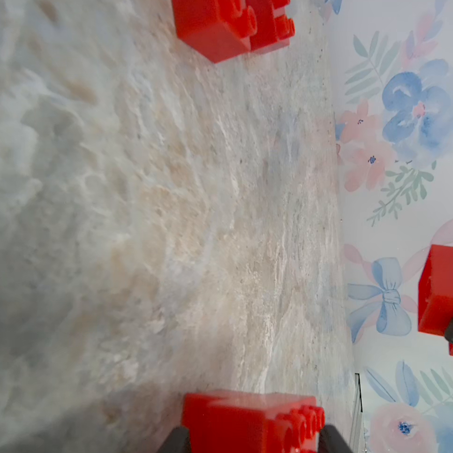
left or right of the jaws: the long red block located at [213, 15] Left
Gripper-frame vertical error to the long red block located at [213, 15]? Up: 11.1 centimeters
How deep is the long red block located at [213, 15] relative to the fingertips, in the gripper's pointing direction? Approx. 8.2 centimeters
